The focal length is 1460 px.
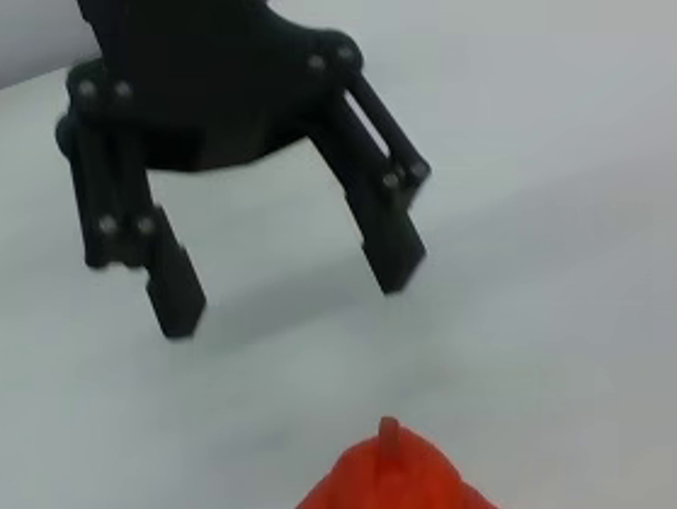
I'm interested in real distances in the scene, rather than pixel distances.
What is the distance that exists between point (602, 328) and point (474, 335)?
1.77 inches

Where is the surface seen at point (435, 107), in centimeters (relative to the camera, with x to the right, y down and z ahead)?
(4.6, -6.9, 70.3)

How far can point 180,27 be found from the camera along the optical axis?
0.45 meters

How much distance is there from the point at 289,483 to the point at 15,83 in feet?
1.52

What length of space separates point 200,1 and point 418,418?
0.515ft

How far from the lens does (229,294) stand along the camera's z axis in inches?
23.68

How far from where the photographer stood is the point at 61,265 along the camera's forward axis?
0.66 m

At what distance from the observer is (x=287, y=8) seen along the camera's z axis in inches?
34.02

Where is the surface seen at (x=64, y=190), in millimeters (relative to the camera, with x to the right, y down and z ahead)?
(-137, -32, 727)

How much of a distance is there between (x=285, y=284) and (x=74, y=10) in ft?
1.11

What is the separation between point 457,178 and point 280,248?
82 mm

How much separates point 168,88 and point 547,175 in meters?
0.23

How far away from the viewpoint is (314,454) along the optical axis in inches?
19.49

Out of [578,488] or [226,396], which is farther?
[226,396]

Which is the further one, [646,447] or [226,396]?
[226,396]

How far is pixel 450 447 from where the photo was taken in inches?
18.96

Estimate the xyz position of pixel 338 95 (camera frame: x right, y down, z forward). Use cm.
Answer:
(0.0, -5.1, 47.3)

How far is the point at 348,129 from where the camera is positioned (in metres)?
0.48

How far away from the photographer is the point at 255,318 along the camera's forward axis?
579mm

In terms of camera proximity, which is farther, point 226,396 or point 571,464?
point 226,396

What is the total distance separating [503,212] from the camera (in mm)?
604
